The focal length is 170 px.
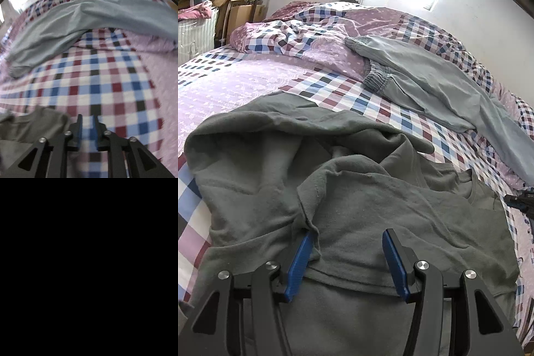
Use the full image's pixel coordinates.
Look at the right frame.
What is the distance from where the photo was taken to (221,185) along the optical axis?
0.101 meters

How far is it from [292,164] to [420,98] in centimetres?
41.6

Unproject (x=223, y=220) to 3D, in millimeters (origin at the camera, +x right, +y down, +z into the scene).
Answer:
(-91, 28, 87)

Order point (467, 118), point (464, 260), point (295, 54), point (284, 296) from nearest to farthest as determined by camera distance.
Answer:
point (284, 296), point (464, 260), point (295, 54), point (467, 118)

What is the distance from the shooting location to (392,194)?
0.158m

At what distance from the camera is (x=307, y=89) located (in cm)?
29.0

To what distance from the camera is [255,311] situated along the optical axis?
0.132ft

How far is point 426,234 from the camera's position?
0.484 feet

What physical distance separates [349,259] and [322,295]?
0.033m

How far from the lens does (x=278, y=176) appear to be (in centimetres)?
12.8

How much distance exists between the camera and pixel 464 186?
9.64 inches

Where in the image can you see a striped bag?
(185, 41)

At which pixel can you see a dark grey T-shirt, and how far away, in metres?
(377, 208), 0.144 metres

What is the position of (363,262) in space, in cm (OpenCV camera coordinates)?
(0.6, 6.1, 11.1)

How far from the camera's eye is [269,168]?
12.8 cm

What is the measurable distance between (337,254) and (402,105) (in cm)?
38.7

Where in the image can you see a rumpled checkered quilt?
[294, 33]

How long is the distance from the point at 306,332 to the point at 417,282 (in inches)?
3.09

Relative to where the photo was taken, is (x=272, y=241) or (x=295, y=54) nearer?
(x=272, y=241)

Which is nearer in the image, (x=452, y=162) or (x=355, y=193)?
(x=355, y=193)
